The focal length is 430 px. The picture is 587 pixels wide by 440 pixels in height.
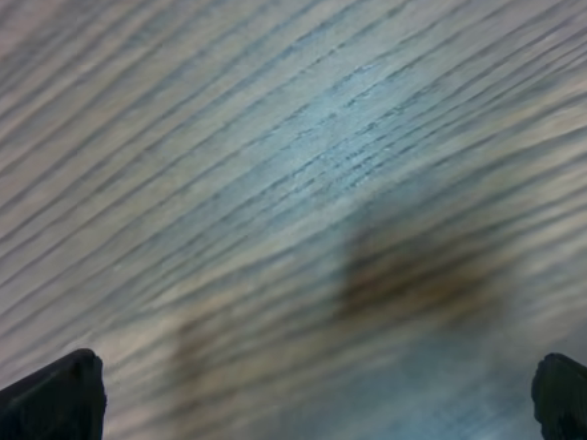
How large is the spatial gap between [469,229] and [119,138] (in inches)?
4.84

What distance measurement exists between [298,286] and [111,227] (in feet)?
0.226

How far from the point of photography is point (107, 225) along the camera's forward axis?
15.6 centimetres

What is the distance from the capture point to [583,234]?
0.129m

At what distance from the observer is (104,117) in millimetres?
156

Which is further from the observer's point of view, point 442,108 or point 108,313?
point 108,313

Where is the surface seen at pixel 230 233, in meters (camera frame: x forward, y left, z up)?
(0.149, 0.021, -0.004)

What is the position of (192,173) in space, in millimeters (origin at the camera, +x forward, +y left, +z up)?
(151, 34, 16)

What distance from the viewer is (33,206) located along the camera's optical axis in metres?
0.161

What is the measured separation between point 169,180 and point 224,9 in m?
0.061

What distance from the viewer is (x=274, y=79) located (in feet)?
0.478

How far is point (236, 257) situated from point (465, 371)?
0.084m

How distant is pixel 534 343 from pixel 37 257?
17.2cm

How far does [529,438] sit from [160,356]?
0.125 meters

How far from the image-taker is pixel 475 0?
0.134m

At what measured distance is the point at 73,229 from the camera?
0.520 ft

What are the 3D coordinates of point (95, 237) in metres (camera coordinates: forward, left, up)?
(0.157, 0.069, -0.006)

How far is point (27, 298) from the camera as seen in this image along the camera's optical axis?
162mm

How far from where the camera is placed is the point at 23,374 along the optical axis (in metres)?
0.162
